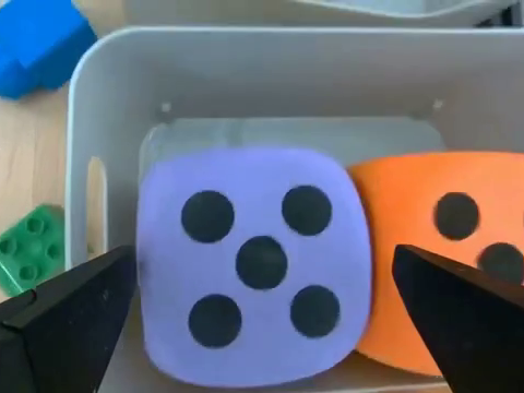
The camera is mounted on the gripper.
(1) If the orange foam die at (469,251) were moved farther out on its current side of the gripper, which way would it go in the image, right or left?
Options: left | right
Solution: right
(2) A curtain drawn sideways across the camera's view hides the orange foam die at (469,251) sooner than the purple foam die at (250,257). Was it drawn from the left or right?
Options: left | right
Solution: right
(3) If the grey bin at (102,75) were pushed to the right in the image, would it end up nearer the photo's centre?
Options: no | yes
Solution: yes
